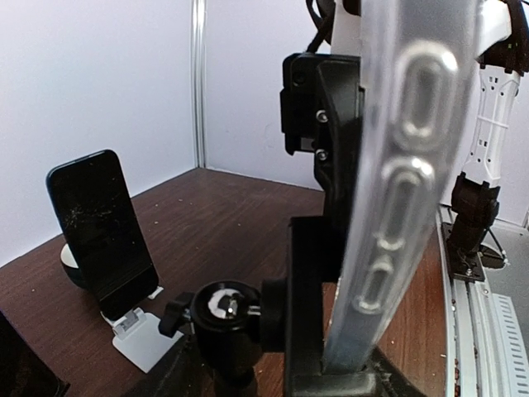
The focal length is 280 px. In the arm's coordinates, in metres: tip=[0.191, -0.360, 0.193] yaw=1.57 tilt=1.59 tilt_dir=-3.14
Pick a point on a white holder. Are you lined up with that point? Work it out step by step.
White holder: pixel (141, 339)
Going straight down, the gripper lands at: (274, 351)
Error right in the picture ≈ -0.149 m
Error up in the picture ≈ 0.124 m
Picture right, in the arm's axes = (cos(yaw), sin(yaw)) = (cos(1.57), sin(1.57)) = (0.001, 1.000)
Picture up, in the arm's axes = (-sin(yaw), cos(yaw)) = (-1.000, 0.001)
Move = error right × picture right + error up × picture up = -0.149 × (0.001, 1.000) + 0.124 × (-1.000, 0.001) = (-0.124, -0.149) m
Target = tip + move = (0.191, -0.360) + (-0.124, -0.149) = (0.067, -0.509) m
Distance to move = √((-0.124)² + (-0.149)²) = 0.194 m
Lined up (within 0.02 m)? 0.194 ≥ 0.02, so no
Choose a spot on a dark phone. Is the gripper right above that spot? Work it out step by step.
Dark phone: pixel (103, 232)
Going straight down, the gripper lands at: (274, 351)
Error right in the picture ≈ -0.146 m
Error up in the picture ≈ 0.116 m
Picture right, in the arm's axes = (cos(yaw), sin(yaw)) = (cos(1.57), sin(1.57)) = (0.001, 1.000)
Picture up, in the arm's axes = (-sin(yaw), cos(yaw)) = (-1.000, 0.001)
Move = error right × picture right + error up × picture up = -0.146 × (0.001, 1.000) + 0.116 × (-1.000, 0.001) = (-0.116, -0.146) m
Target = tip + move = (0.191, -0.360) + (-0.116, -0.146) = (0.075, -0.506) m
Distance to move = √((-0.116)² + (-0.146)²) = 0.186 m
Lined up (within 0.02 m)? 0.186 ≥ 0.02, so no
